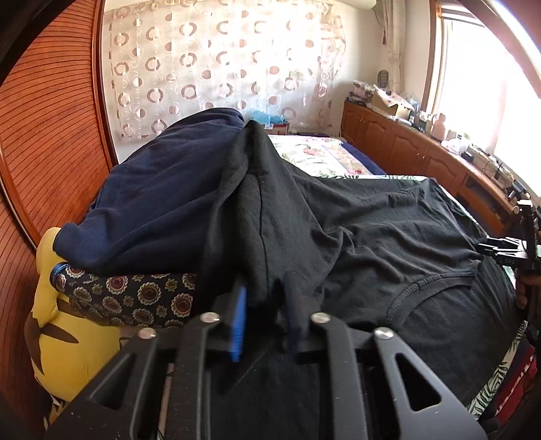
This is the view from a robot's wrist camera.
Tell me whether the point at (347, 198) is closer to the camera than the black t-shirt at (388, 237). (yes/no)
No
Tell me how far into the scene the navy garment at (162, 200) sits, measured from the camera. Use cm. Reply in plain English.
The navy garment at (162, 200) sits 16cm from the camera.
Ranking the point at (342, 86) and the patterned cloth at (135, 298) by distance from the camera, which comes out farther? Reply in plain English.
Looking at the point at (342, 86) and the patterned cloth at (135, 298), the one further back is the point at (342, 86).
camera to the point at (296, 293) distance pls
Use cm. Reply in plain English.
In camera coordinates, the point at (296, 293) has a depth of 10cm.
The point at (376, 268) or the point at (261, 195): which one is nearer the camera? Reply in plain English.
Comparing the point at (376, 268) and the point at (261, 195), the smaller distance from the camera belongs to the point at (261, 195).
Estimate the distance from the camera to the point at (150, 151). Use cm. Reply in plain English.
The distance between the lens and the point at (150, 151) is 22cm.
